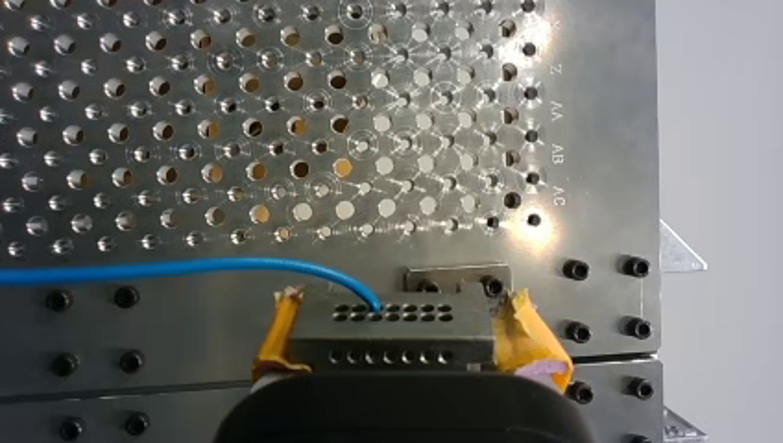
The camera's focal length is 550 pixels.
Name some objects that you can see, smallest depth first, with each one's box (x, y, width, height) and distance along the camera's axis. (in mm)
black bolt: [44, 290, 30, 22], 255 mm
black bolt: [50, 353, 29, 24], 257 mm
black bolt: [114, 286, 26, 22], 257 mm
black bolt: [120, 351, 24, 24], 260 mm
black bolt: [482, 277, 22, 20], 262 mm
black bolt: [124, 412, 26, 24], 262 mm
black bolt: [565, 321, 28, 22], 269 mm
black bolt: [622, 257, 28, 22], 270 mm
black bolt: [561, 260, 28, 21], 270 mm
black bolt: [628, 378, 26, 23], 272 mm
black bolt: [567, 382, 28, 22], 273 mm
black bolt: [624, 317, 28, 23], 274 mm

